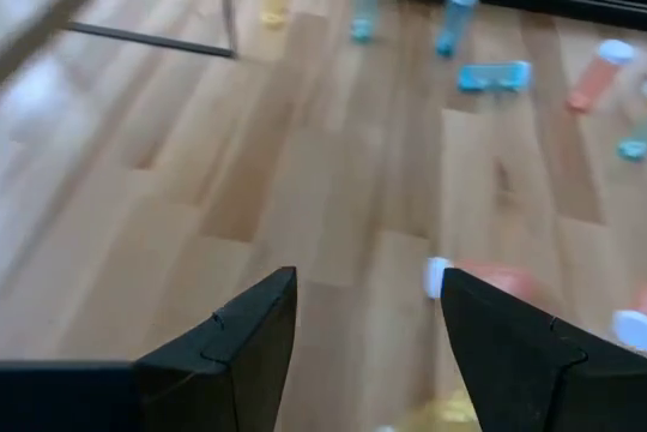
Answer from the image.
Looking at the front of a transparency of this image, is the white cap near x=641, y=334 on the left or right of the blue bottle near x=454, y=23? right
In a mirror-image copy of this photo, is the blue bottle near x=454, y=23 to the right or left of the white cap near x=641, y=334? right
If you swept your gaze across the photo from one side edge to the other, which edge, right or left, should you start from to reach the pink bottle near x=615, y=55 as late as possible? left
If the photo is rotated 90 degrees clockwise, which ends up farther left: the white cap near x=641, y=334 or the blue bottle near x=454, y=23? the white cap
